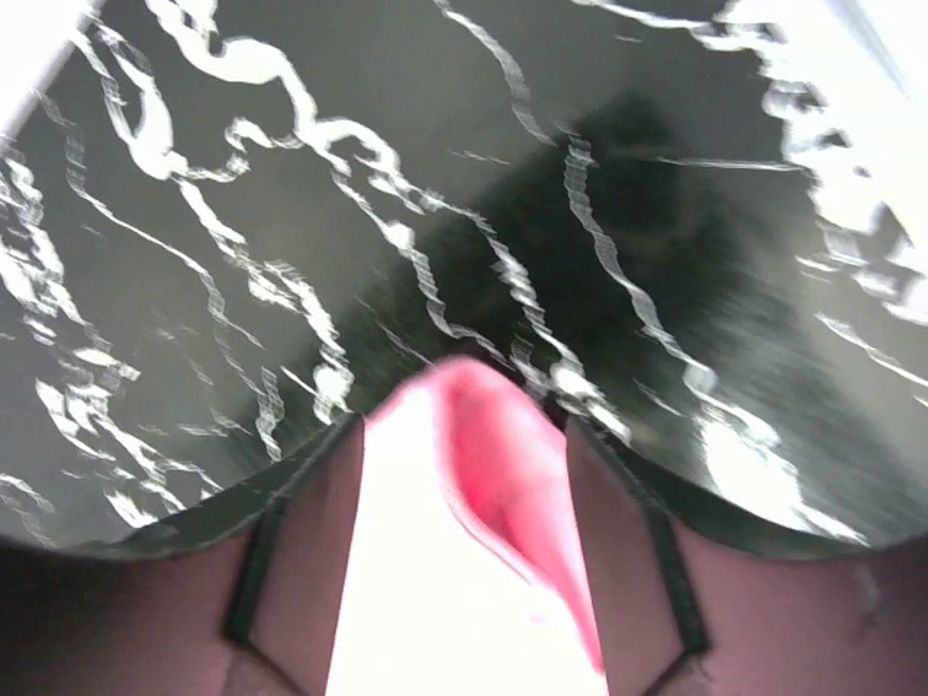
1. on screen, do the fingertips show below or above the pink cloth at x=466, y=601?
above
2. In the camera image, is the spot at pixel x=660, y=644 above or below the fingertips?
below
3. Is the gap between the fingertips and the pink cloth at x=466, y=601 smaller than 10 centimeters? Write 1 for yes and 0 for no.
1
